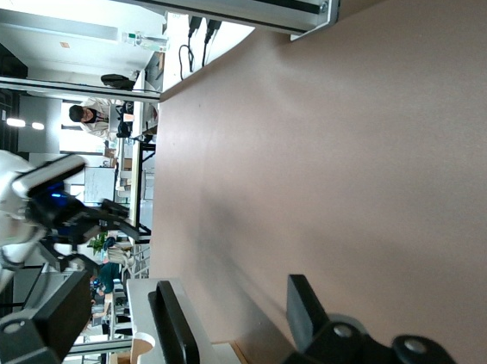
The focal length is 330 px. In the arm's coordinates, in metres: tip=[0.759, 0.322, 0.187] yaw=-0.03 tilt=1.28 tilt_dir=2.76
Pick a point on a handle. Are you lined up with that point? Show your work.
Handle: at (176, 325)
Spot straight below the gripper: (460, 262)
Offset right in the image: about -0.176 m
Offset up in the image: about -0.065 m
Image right, in the arm's axes = (cos(yaw), sin(yaw)) = (cos(-0.03), sin(-0.03)) = (1.000, -0.030)
Image up, in the arm's axes = (-sin(yaw), cos(yaw)) = (0.030, 1.000)
Move = offset right * image right + offset up * image up = -0.176 * (1.000, -0.030) + (-0.065) * (0.030, 1.000) = (-0.178, -0.060) m
Target = tip + move = (0.759, 0.322) + (-0.178, -0.060) = (0.581, 0.262) m
Distance to move = sqrt((-0.178)^2 + (-0.060)^2) = 0.188 m
Lined up (within 0.02 m)? 0.188 >= 0.02, so no
